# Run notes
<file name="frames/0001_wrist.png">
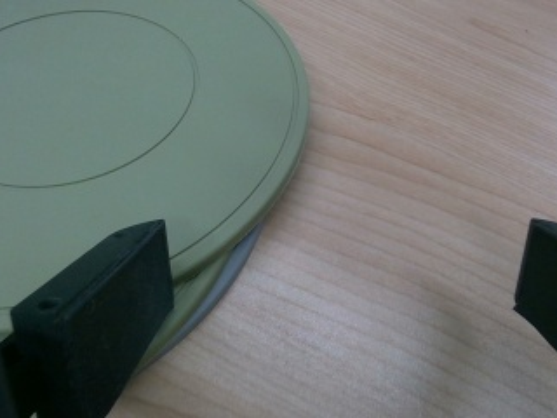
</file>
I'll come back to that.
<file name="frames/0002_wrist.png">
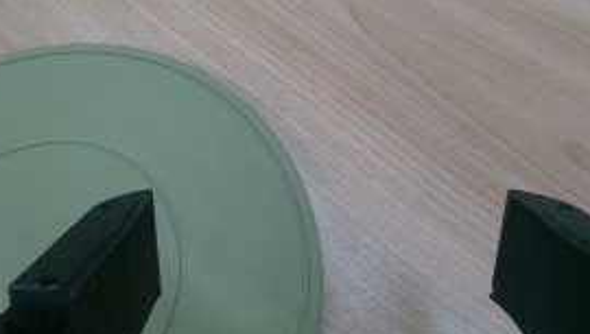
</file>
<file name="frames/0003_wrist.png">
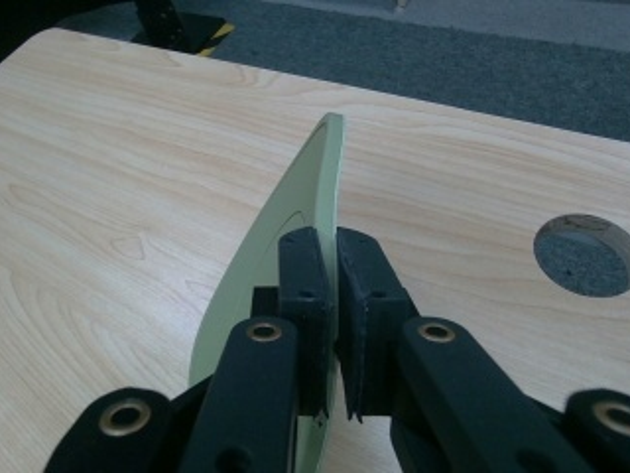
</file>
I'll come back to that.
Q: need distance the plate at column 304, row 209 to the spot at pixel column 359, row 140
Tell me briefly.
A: It comes to 6.7 inches.
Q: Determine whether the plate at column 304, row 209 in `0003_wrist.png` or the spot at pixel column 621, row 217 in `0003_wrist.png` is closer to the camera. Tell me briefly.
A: The closer one is the plate at column 304, row 209 in `0003_wrist.png`.
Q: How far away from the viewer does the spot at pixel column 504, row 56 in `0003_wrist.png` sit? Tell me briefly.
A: Around 46.4 inches.
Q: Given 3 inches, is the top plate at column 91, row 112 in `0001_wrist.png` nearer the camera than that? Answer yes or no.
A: No
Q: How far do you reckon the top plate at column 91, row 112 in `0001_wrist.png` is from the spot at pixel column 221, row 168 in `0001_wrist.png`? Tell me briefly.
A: roughly 1.7 inches
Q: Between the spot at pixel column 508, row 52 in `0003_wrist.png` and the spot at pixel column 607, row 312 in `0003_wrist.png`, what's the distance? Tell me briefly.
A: The distance is about 46.1 inches.
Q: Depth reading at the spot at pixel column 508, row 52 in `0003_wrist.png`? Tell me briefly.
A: The camera is 46.7 inches from the spot at pixel column 508, row 52 in `0003_wrist.png`.
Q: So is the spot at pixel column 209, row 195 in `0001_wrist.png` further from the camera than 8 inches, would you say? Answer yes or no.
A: No
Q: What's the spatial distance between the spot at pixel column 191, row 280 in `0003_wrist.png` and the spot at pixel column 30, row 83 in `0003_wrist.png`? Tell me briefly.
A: About 12.1 inches.
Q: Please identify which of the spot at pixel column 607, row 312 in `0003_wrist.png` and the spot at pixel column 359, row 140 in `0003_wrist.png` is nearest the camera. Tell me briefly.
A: I'd say the spot at pixel column 607, row 312 in `0003_wrist.png`.
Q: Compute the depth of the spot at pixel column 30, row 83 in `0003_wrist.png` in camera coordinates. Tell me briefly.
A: That's 15.8 inches.
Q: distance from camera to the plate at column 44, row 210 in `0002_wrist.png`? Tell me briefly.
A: It's about 5.6 inches away.
